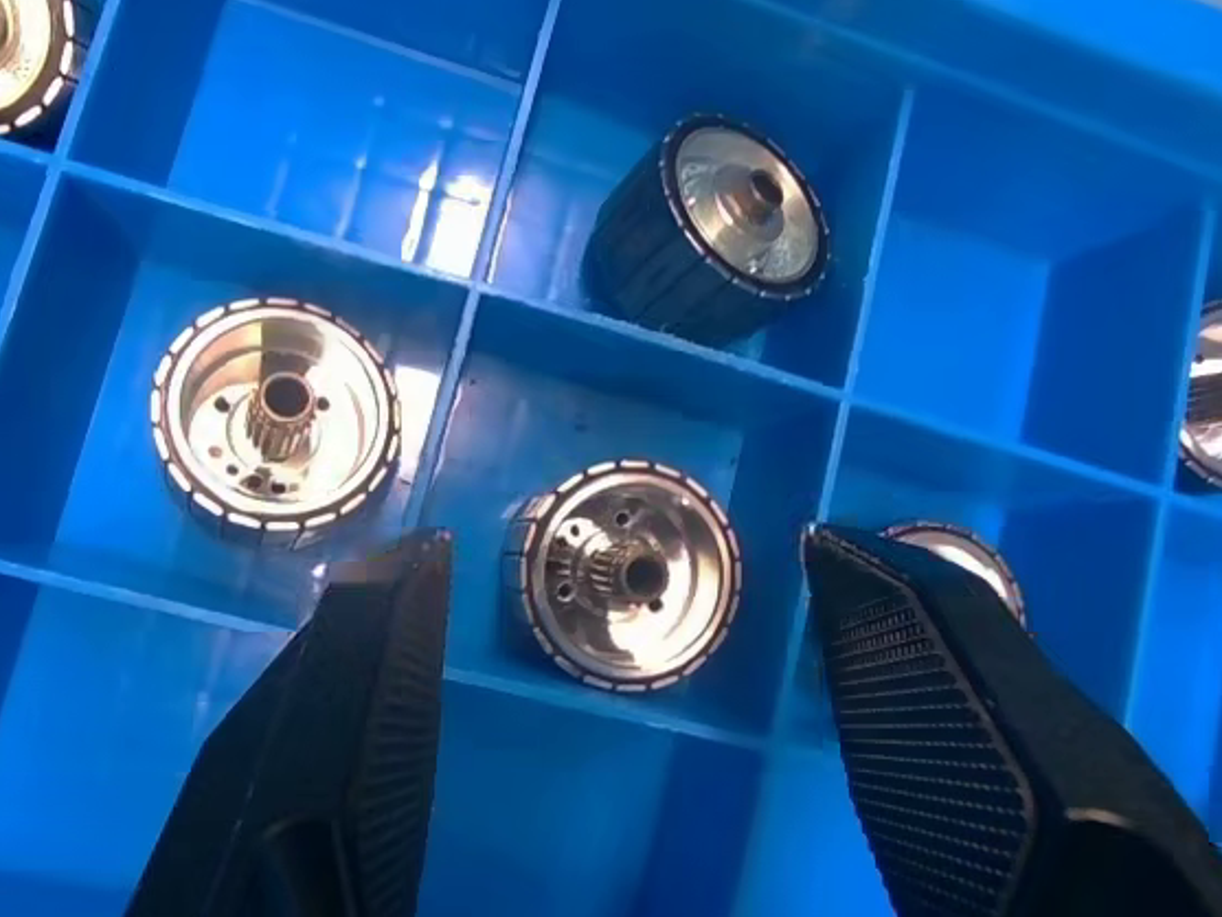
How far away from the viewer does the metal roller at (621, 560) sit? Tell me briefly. Around 14.2 cm.
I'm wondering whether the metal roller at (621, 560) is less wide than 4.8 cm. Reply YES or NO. YES
